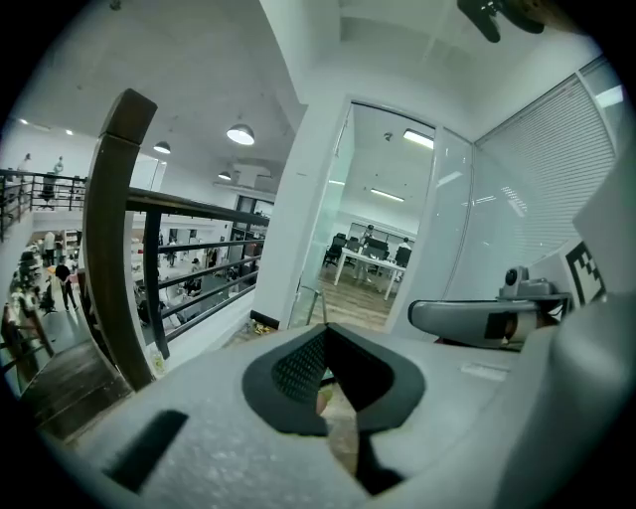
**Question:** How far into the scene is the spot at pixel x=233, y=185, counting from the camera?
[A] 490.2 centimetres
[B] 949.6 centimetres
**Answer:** A

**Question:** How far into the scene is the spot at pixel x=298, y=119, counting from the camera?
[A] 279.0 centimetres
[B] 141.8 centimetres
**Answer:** B

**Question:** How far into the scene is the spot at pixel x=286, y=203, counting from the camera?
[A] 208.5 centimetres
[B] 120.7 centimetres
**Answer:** B

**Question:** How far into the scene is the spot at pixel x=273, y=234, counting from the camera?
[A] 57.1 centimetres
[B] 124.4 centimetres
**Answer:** B

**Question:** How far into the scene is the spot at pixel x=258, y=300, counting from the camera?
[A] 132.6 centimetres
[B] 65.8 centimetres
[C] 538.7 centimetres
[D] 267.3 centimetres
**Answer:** A

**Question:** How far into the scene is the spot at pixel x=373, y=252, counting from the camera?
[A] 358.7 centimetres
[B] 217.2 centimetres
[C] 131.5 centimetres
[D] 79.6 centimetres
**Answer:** A

